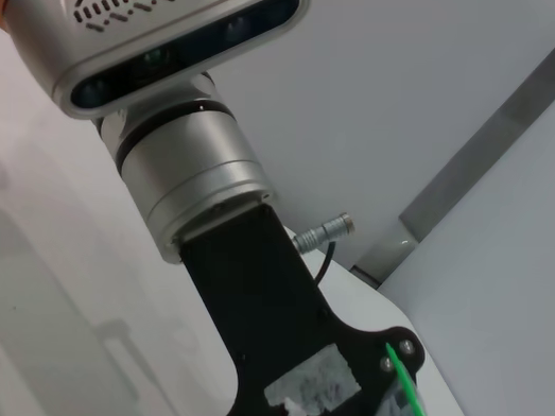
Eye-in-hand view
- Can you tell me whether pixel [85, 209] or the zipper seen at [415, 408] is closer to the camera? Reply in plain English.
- When pixel [85, 209] and the zipper seen at [415, 408] are compared by distance to the camera, the closer is the zipper seen at [415, 408].
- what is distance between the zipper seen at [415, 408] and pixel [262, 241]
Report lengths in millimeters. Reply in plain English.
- A string stretched from the zipper seen at [415, 408] to pixel [262, 241] would measure 75 millimetres.
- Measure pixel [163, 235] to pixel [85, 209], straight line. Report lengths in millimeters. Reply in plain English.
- The 3D distance between pixel [163, 235] and pixel [85, 209] comes to 200 millimetres.
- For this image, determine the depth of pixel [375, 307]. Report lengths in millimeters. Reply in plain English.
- The picture puts pixel [375, 307] at a depth of 733 millimetres.
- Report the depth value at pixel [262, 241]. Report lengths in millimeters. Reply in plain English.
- Seen from the camera, pixel [262, 241] lies at a depth of 218 millimetres.
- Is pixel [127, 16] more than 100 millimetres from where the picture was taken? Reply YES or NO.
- YES
